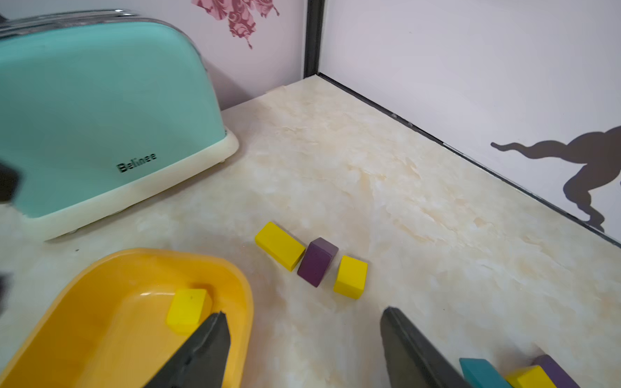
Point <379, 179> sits 15.5in from the camera.
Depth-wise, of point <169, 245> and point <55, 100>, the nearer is point <55, 100>.
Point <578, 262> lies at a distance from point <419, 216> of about 8.2in.
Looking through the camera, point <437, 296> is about 11.2in away.
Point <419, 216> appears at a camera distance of 13.9in.
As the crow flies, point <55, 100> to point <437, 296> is 17.7in.
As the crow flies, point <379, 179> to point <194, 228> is 11.4in.
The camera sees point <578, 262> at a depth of 12.9in.
